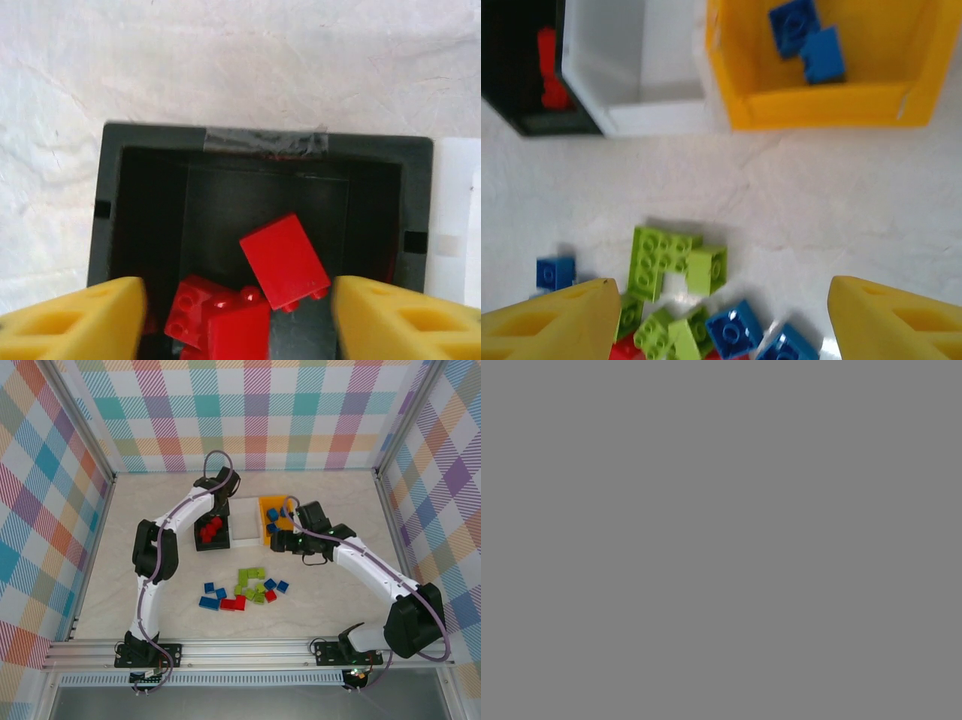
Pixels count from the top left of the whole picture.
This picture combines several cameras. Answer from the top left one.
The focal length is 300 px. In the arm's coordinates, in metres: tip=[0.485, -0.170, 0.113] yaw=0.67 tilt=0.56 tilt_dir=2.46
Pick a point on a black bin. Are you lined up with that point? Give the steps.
Black bin: at (114, 188)
Going straight down, the gripper lands at: (252, 260)
Offset right in the picture ≈ -0.049 m
Offset up in the picture ≈ 0.035 m
Picture right, in the arm's axes = (cos(yaw), sin(yaw)) = (cos(0.67), sin(0.67)) = (0.784, 0.621)
Picture up, in the arm's axes = (-sin(yaw), cos(yaw)) = (-0.621, 0.784)
Move = offset right × picture right + offset up × picture up = -0.049 × (0.784, 0.621) + 0.035 × (-0.621, 0.784) = (-0.060, -0.003) m
New position = tip + move = (0.485, -0.170) + (-0.060, -0.003) = (0.425, -0.173) m
Distance to move = √((-0.060)² + (-0.003)²) = 0.060 m
Lined up (within 0.02 m)? 0.060 ≥ 0.02, so no
